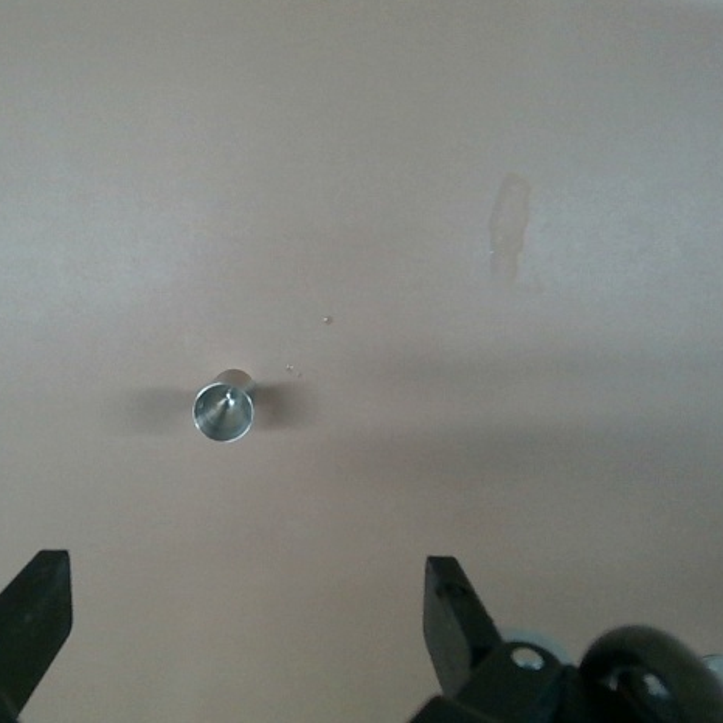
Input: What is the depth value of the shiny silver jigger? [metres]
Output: 0.536 m
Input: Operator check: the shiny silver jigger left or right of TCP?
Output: left
